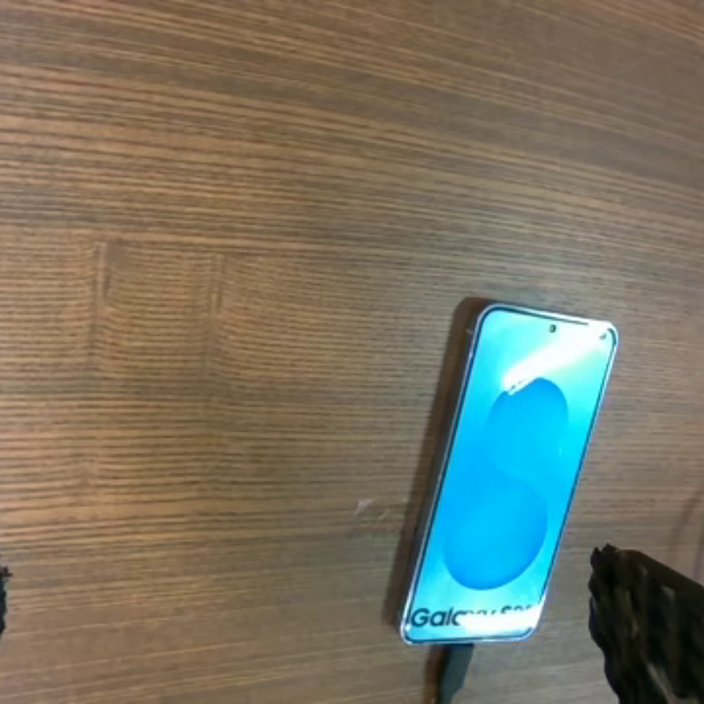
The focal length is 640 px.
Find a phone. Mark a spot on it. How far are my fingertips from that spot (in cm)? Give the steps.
Where the fingertips would meet: at (303, 579), depth ≈ 9.5 cm
Phone: at (532, 378), depth ≈ 25.3 cm
Ahead = object depth - fingertip depth = 25.3 - 9.5 = 15.8 cm
Right of the fingertips ≈ 9.0 cm
Down from the fingertips ≈ -2.4 cm
Straight-line distance = sqrt(ahead^2 + right^2 + down^2) = sqrt(15.8^2 + 9.0^2 + (-2.4)^2) = 18.3 cm
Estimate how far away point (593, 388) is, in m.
0.27
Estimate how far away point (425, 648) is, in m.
0.28
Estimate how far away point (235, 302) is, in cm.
21.3
